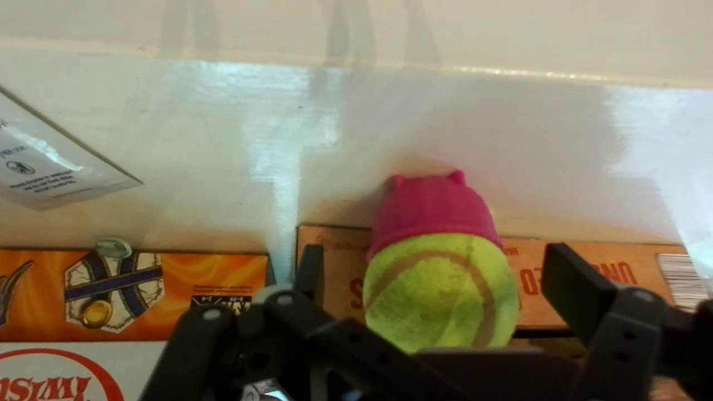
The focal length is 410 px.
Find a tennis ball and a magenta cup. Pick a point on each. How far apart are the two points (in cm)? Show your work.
Tennis ball: pixel (440, 293), depth ≈ 14.9 cm
Magenta cup: pixel (433, 206), depth ≈ 16.3 cm
Difference across the image ≈ 3.2 cm
Depth difference = 16.3 - 14.9 = 1.4 cm
Straight-line distance = √(difference across the image² + depth difference²) = √(3.2² + 1.4²) = 3.5 cm
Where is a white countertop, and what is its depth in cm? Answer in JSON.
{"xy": [212, 194], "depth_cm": 19.2}
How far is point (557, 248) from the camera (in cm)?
14.8
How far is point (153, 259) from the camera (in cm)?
23.9
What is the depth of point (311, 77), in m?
0.132
